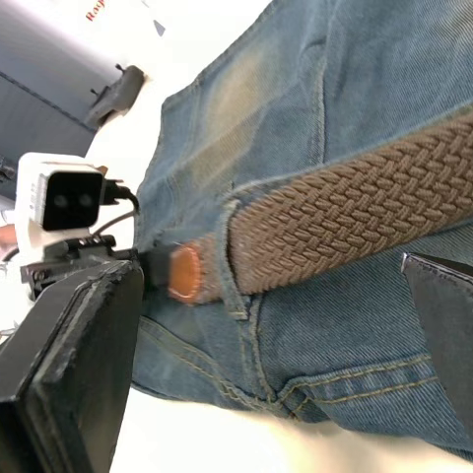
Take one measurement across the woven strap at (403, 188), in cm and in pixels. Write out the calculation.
Actual span ≈ 3.4 cm
Edges: (388, 145), (421, 236)
Apparent span = √((421 − 388)² + (236 − 145)²) = 97 px
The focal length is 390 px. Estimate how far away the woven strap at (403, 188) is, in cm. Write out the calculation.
Distance = focal length × actual span ÷ apparent span = 390 × 3.4 ÷ 97 = 13.7 cm
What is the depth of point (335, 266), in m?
0.147
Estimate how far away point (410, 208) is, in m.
0.133
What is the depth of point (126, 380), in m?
0.083
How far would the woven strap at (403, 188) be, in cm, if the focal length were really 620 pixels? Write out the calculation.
Distance = focal length × actual span ÷ apparent span = 620 × 3.4 ÷ 97 = 21.7 cm
